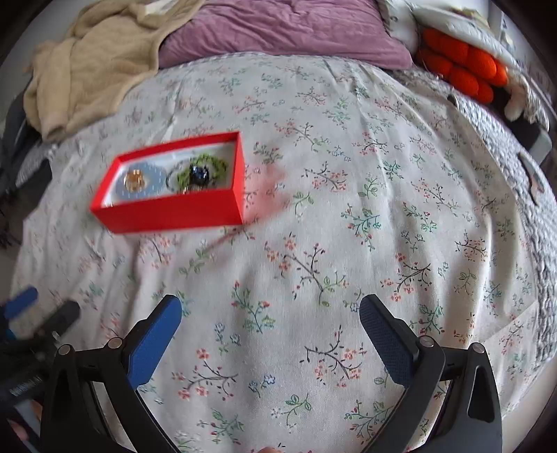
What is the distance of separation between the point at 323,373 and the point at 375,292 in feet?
0.287

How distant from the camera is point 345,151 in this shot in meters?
0.268

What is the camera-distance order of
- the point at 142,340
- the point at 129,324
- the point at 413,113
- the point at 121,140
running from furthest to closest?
the point at 121,140 > the point at 413,113 > the point at 129,324 > the point at 142,340

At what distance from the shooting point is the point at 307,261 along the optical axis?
0.655ft

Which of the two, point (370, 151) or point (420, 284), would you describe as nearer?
point (420, 284)

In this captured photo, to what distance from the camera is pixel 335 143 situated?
0.276 metres

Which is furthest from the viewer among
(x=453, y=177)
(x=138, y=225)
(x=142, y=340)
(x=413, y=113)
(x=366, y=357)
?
(x=413, y=113)

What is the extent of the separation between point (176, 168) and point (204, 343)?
192 mm

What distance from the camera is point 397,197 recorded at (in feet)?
0.748

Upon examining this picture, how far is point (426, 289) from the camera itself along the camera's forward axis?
0.560 feet

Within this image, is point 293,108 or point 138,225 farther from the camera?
point 293,108

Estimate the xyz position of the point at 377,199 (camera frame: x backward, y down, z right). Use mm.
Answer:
(-228, -43, 123)

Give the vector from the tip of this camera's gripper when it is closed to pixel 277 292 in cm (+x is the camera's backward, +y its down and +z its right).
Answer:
(-6.0, 1.4, 0.4)

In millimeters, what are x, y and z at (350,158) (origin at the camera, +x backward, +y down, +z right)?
(-261, -104, 104)

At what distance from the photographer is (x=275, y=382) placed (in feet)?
0.485

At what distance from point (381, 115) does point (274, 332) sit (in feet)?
1.222

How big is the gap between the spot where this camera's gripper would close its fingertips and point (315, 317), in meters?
0.069

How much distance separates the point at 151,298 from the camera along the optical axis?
18.9 cm

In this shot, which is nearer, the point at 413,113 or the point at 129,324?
the point at 129,324

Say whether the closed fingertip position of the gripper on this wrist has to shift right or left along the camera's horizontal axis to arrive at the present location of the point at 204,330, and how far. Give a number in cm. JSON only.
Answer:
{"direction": "left", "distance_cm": 6.4}

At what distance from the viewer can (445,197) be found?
0.736 feet

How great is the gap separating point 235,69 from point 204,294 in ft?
1.458

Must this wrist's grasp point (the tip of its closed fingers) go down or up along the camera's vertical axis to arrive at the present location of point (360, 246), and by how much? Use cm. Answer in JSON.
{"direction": "up", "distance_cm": 2.6}

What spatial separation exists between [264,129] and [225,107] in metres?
0.109

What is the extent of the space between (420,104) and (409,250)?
1.101 ft

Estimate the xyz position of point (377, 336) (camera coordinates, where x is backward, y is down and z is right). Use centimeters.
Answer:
(-8.3, 4.6, 4.8)

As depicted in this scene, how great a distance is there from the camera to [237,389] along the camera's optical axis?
14.7 centimetres
